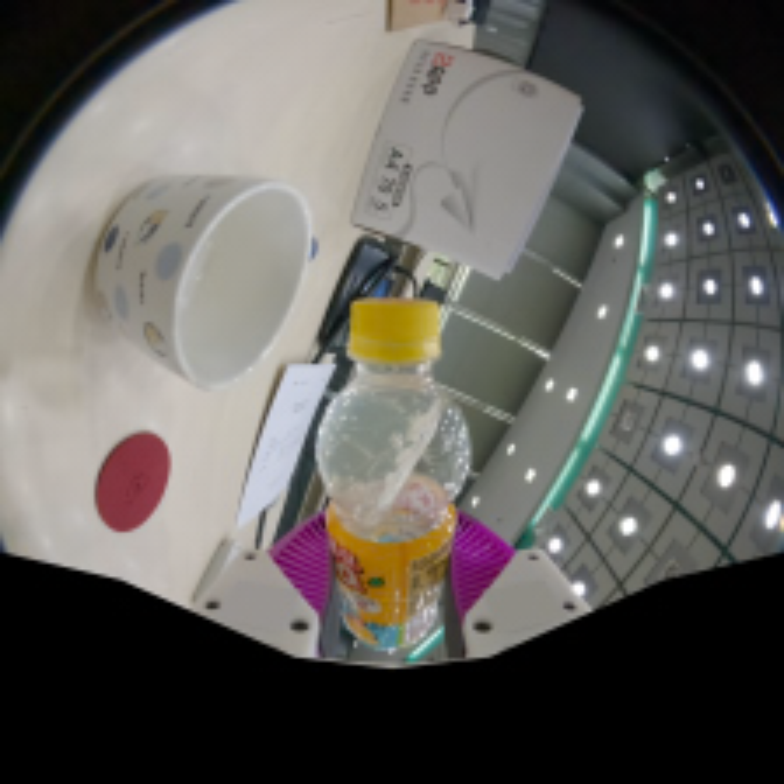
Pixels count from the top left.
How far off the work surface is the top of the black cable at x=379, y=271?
roughly 1.8 in
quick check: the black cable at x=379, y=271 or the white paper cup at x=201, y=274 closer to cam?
the white paper cup
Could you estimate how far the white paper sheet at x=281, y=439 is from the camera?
roughly 18.9 in
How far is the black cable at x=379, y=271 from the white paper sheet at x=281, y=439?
roughly 13.0 in
